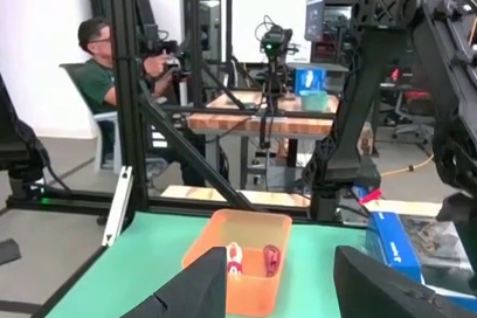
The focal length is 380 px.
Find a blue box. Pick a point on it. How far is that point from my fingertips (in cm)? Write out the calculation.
Where the fingertips would meet: pixel (291, 266), depth ~ 10.9 cm
Blue box: pixel (309, 76), depth ~ 201.6 cm
Forward = object depth - fingertip depth = 201.6 - 10.9 = 190.7 cm
Right of the fingertips ~ 28.2 cm
Down from the fingertips ~ -68.3 cm
Total distance = sqrt(forward**2 + right**2 + down**2) = sqrt(190.7**2 + 28.2**2 + (-68.3)**2) = 204.5 cm
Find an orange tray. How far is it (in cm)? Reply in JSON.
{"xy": [257, 229], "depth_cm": 62.5}
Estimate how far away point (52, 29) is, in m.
3.53
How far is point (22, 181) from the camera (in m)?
0.75
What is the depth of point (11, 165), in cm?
72.8
